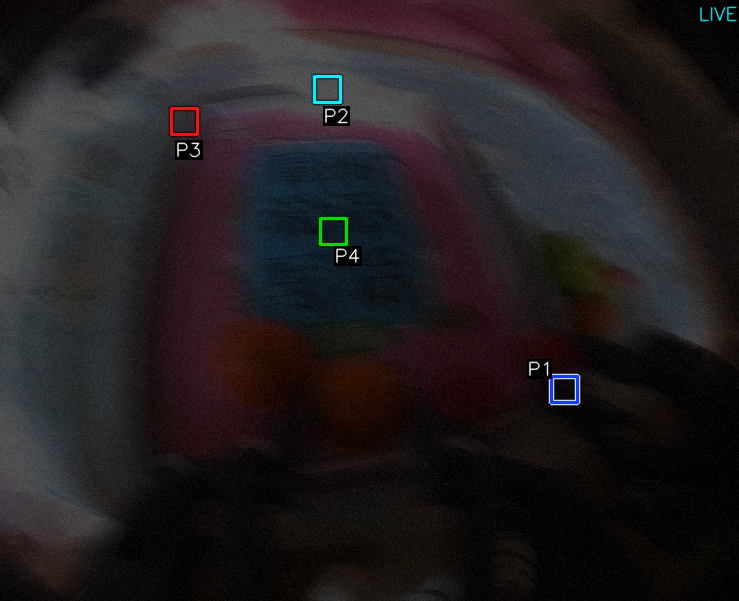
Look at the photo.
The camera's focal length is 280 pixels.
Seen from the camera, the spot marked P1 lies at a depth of 3.7 inches.
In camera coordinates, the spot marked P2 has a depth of 7.9 inches.
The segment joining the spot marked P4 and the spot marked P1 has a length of 6.0 inches.
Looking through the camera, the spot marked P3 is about 7.6 inches away.
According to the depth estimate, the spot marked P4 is 6.7 inches from the camera.
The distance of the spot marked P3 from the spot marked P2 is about 5.8 inches.
